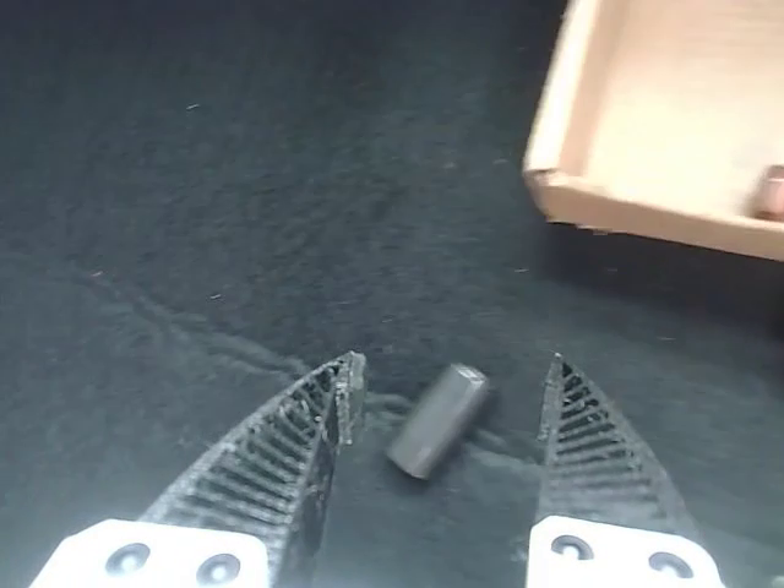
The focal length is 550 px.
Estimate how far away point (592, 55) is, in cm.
14.8
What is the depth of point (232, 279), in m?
0.225
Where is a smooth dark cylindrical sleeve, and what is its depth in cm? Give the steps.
Position in the image: (440, 420)
Edges: (404, 471), (474, 369)
Span in pixels = sqrt((474 - 404)^2 + (471 - 369)^2) = 124 px
True span: about 4.2 cm
Depth = focal length * true span / span in pixels = 550 * 4.2 / 124 = 18.6 cm
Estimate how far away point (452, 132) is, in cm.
20.0
